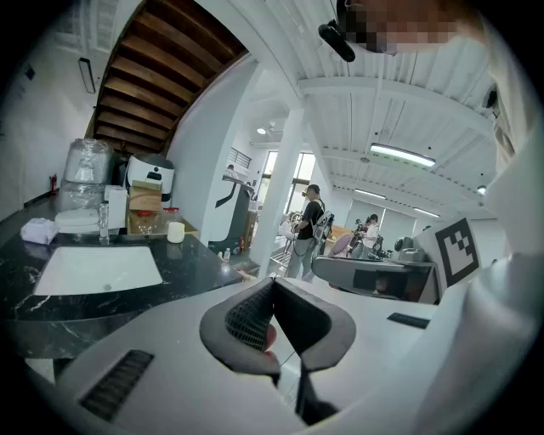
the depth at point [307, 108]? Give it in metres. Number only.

1.60

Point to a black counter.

[183, 260]

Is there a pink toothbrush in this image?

No

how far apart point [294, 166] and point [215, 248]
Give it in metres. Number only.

1.55

